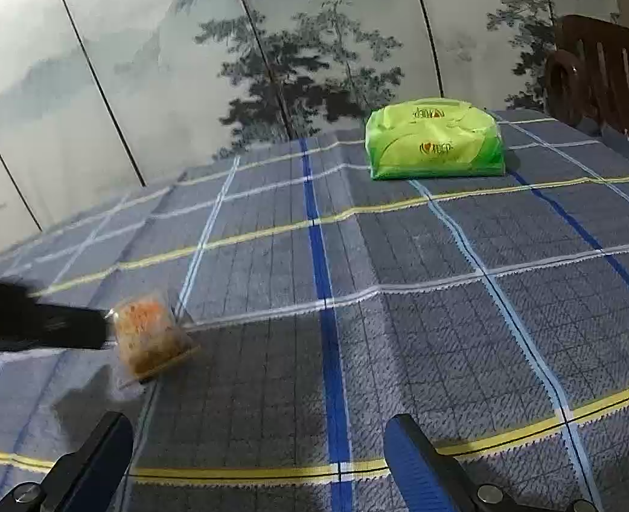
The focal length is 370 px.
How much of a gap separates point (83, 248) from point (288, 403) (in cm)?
39.5

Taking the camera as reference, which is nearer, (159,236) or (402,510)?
(402,510)

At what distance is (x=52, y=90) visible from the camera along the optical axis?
88.0 cm

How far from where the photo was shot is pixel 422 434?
0.10 m

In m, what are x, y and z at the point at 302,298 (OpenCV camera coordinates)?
(-0.007, 0.027, 0.232)

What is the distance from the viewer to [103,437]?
79 millimetres

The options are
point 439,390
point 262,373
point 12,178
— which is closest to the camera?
point 439,390

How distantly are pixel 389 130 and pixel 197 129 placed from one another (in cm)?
83.1

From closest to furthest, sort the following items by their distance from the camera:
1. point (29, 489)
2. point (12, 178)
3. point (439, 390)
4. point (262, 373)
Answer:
point (29, 489) → point (439, 390) → point (262, 373) → point (12, 178)

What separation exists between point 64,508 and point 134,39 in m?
1.14

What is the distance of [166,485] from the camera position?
0.14 m

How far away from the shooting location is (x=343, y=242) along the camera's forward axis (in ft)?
0.91

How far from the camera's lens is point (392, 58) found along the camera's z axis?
95.9 centimetres

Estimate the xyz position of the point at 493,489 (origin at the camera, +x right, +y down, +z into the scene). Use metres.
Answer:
(0.046, 0.052, 0.069)

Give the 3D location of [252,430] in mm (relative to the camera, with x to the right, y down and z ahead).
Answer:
(-28, 80, 156)

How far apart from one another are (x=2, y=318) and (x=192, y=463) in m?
0.11

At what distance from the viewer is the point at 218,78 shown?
936 millimetres

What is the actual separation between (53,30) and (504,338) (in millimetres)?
1299

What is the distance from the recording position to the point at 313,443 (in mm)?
146

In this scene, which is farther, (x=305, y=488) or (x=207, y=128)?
(x=207, y=128)

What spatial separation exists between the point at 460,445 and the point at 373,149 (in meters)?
0.28

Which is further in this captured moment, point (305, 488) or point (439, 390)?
point (439, 390)

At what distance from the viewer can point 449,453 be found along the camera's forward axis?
0.422ft
